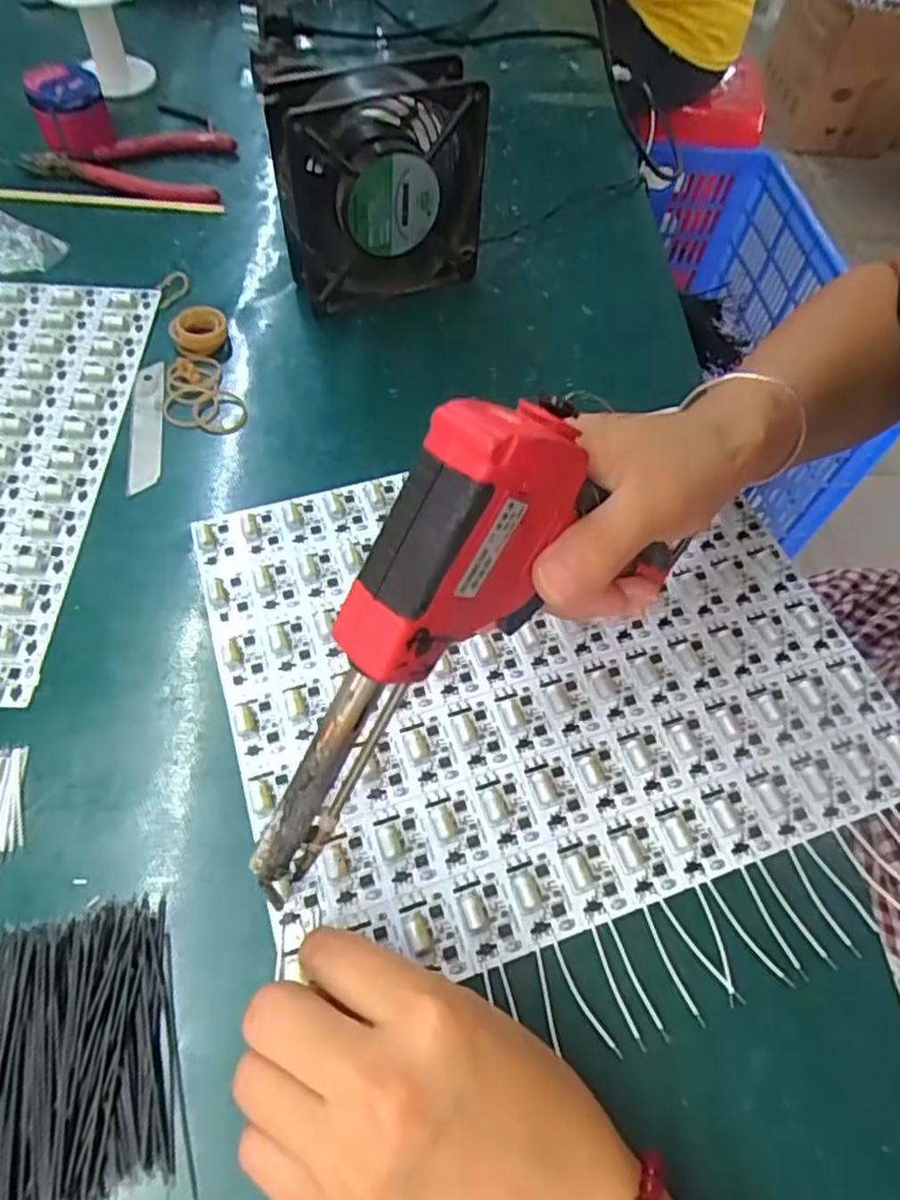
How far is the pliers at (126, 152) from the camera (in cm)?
52.8
